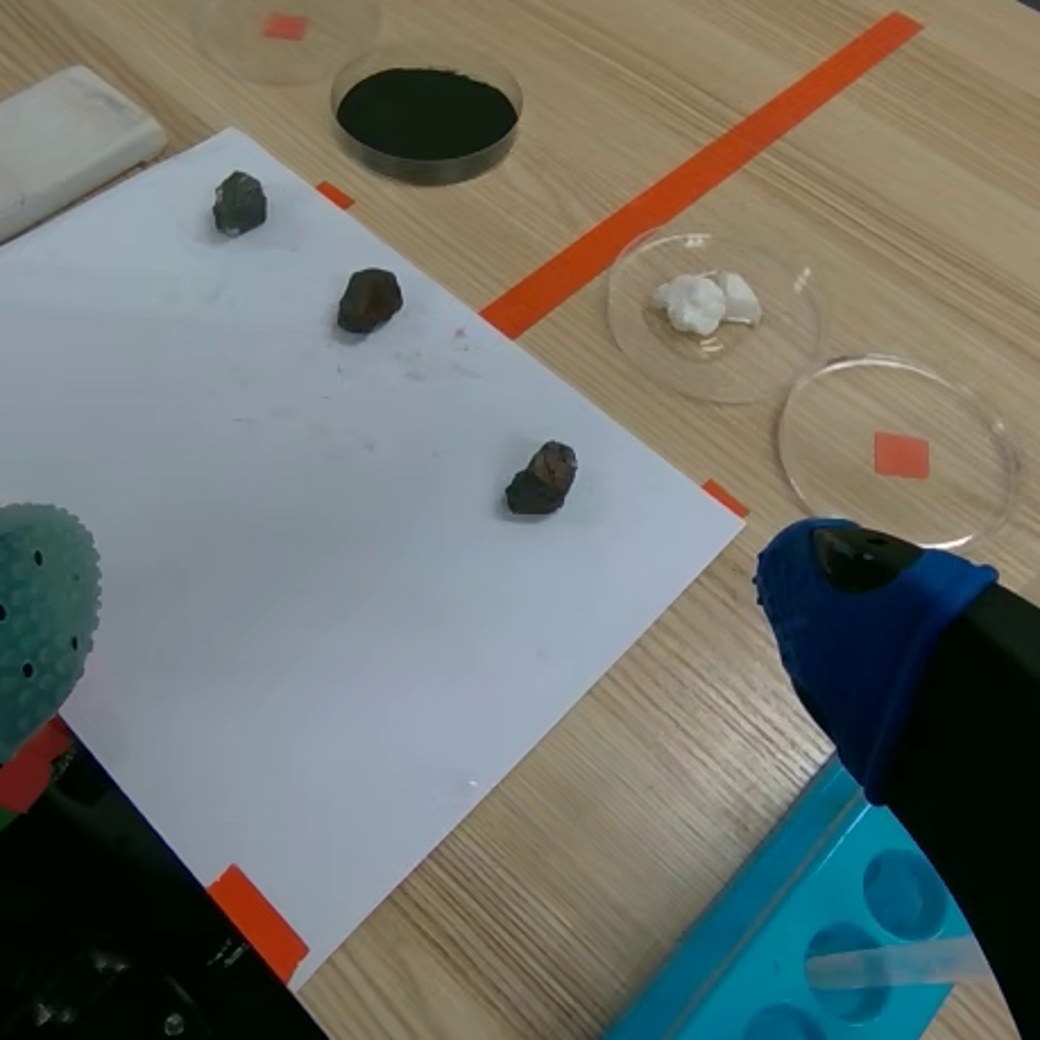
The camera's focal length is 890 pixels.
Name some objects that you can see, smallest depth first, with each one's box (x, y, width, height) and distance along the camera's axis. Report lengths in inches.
clear plastic tube: [804, 936, 188, 54]; 8.7 in
dark rock: [505, 442, 73, 75]; 12.1 in
clear petri dish: [777, 356, 243, 192]; 13.5 in
dark rock: [338, 270, 65, 65]; 13.5 in
white chunk: [653, 274, 74, 61]; 13.9 in
clear petri dish: [607, 229, 215, 174]; 14.1 in
white chunk: [711, 272, 50, 52]; 14.2 in
dark rock: [213, 170, 54, 68]; 14.3 in
clear petri dish: [331, 43, 192, 143]; 16.0 in
dark green powder: [335, 68, 184, 93]; 16.4 in
clear plastic container: [331, 43, 192, 143]; 17.3 in

